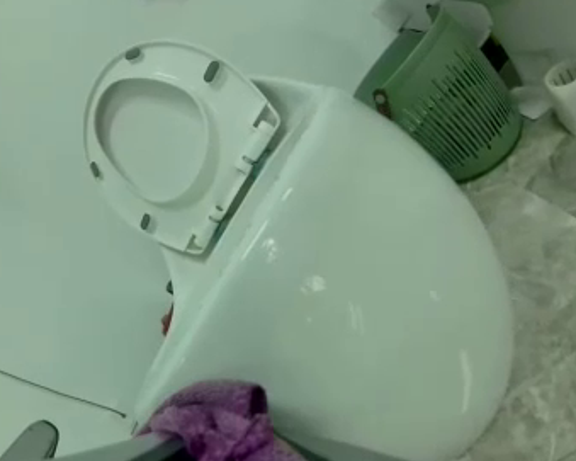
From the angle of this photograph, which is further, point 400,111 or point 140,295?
point 140,295

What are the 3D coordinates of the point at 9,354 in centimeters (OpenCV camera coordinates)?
(-78.0, 30.1, 39.9)

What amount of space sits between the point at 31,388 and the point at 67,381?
0.107 meters

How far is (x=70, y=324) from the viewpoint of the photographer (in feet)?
2.010

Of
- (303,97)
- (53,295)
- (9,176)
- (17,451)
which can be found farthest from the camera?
(9,176)

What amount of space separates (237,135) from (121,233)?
0.777 meters

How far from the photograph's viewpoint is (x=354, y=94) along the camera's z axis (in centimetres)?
75.5

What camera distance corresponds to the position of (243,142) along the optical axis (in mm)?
437

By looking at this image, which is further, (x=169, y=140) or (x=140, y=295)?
(x=140, y=295)

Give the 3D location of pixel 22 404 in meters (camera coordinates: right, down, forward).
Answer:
(-0.674, 0.408, 0.333)

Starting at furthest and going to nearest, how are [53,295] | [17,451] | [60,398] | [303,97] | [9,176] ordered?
1. [9,176]
2. [53,295]
3. [60,398]
4. [303,97]
5. [17,451]

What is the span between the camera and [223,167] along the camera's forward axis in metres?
0.456

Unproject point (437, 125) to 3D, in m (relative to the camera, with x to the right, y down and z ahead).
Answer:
(0.310, -0.227, 0.528)

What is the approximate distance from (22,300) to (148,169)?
0.666 m

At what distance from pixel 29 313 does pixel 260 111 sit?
889mm

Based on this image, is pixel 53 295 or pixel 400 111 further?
pixel 53 295

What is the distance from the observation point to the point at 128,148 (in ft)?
1.645

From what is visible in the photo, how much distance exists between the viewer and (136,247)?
948 millimetres

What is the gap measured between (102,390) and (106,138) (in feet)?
2.270

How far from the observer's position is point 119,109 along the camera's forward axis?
19.11 inches

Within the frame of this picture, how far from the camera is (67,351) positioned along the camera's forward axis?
53.5cm

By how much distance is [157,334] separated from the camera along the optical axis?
0.812 meters

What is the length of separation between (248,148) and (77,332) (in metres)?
0.774
